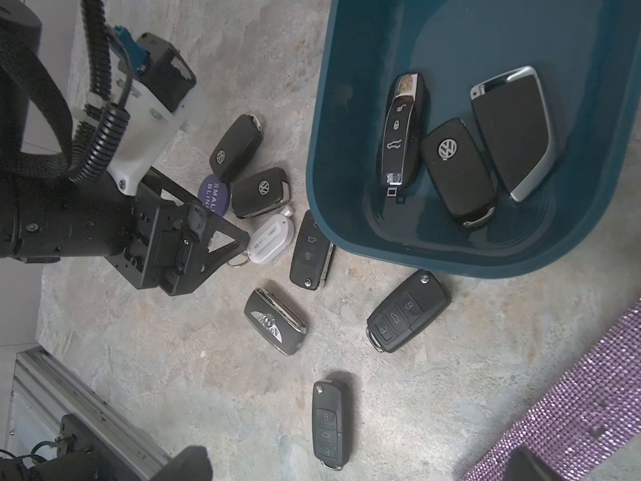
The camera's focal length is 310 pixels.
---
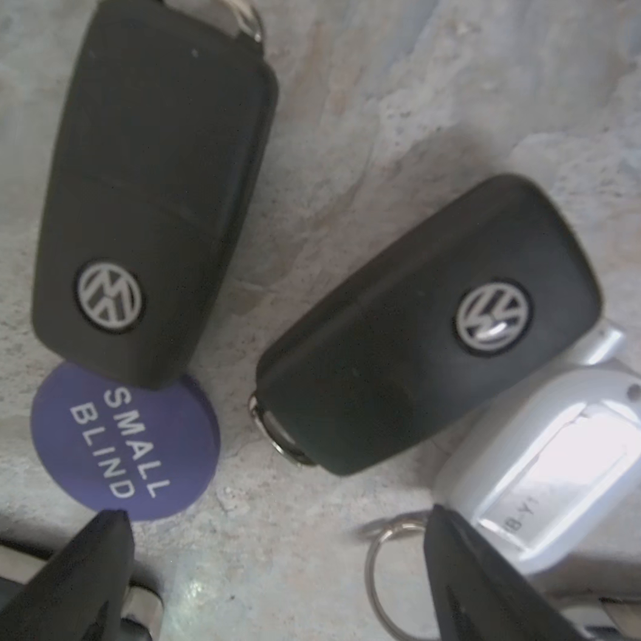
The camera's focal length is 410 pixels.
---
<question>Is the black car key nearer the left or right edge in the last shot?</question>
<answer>Left</answer>
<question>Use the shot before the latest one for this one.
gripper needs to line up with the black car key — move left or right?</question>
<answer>Right</answer>
